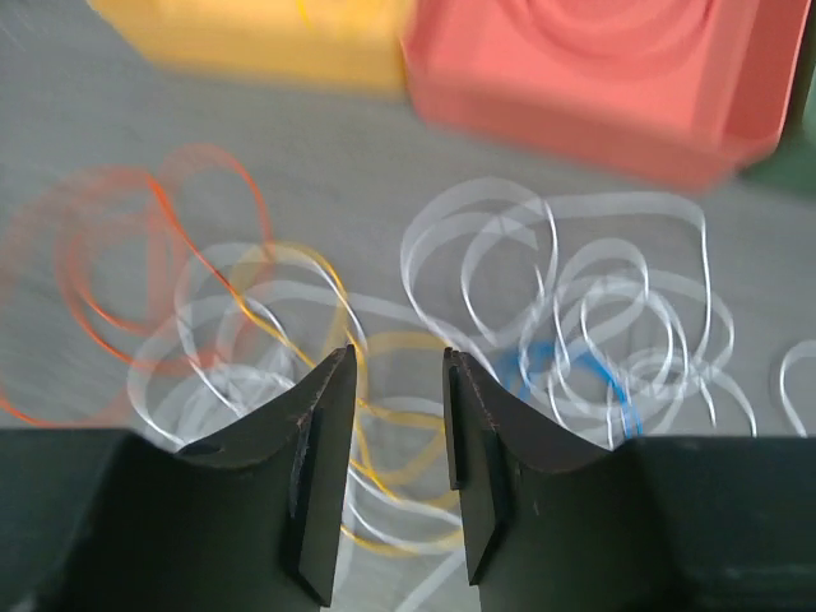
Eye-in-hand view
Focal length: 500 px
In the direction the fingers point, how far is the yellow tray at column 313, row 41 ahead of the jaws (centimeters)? Approximately 19.3 cm
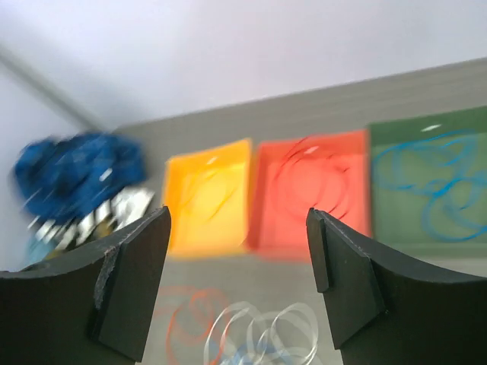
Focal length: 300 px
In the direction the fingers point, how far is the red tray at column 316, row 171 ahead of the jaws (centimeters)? Approximately 27.0 cm
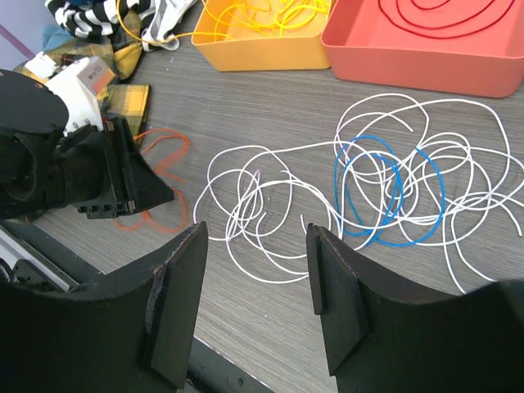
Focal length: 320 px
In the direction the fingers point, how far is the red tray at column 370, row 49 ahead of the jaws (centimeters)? Approximately 21.5 cm
